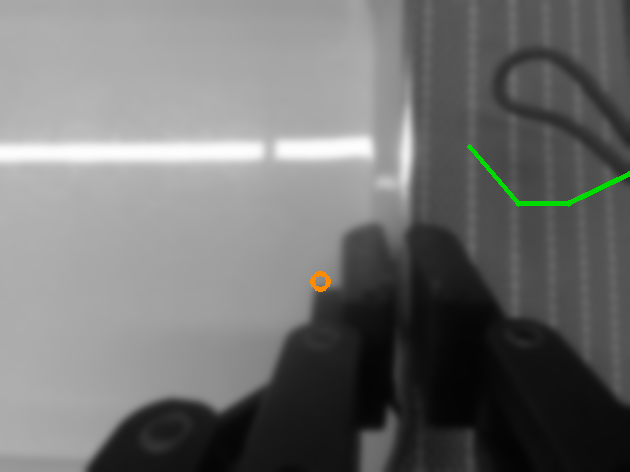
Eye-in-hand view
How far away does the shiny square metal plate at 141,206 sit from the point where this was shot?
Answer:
The depth is 13.2 cm.
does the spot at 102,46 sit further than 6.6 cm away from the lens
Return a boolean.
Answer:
true
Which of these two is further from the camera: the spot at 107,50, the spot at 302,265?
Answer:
The spot at 107,50, by depth.
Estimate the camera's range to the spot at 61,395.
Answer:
That's 13.5 cm.
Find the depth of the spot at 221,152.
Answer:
I'd say 13.1 cm.
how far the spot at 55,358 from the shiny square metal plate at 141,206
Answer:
roughly 4.8 cm
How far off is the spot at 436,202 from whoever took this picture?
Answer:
Depth: 11.8 cm.
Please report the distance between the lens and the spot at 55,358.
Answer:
The depth is 13.5 cm.
